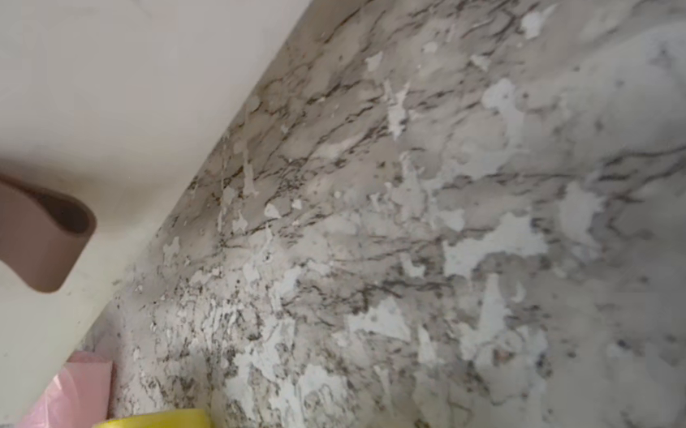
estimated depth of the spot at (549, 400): 6 inches
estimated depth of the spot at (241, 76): 5 inches
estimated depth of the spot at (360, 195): 8 inches
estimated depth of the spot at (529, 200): 6 inches
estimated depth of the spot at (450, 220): 7 inches
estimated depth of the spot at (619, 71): 6 inches
